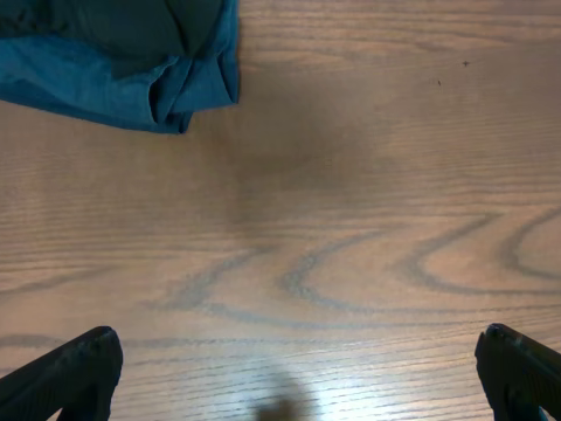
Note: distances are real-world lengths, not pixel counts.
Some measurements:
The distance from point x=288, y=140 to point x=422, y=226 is 153 mm.
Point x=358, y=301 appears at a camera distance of 342 mm.
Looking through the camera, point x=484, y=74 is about 385 mm away.
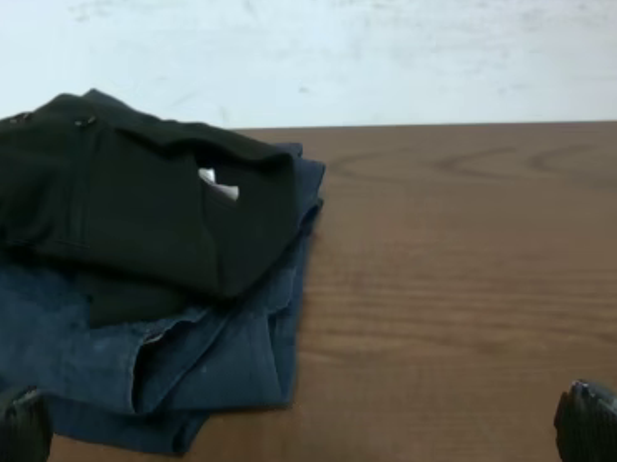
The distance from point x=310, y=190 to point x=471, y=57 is 279 mm.
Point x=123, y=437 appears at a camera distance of 264 mm.
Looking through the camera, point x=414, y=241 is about 422 mm away.
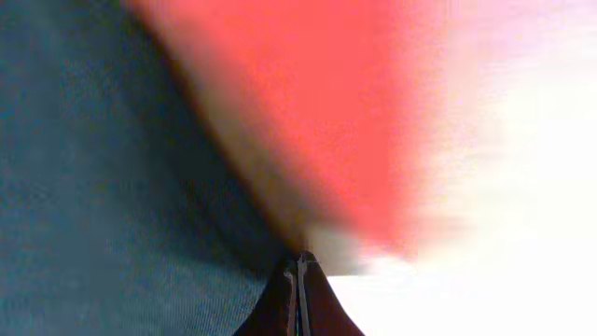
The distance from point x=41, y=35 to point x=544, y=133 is 145 mm.
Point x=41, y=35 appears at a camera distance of 89 mm.
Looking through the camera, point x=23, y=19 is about 88 mm away.
